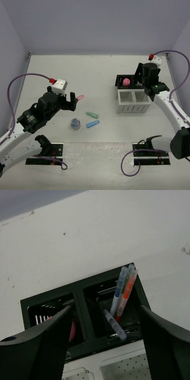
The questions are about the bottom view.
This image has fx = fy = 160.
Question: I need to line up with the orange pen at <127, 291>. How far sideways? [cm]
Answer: right: 3.2

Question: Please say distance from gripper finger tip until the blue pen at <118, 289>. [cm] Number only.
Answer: 8.9

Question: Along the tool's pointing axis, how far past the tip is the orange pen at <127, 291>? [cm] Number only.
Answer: 6.2

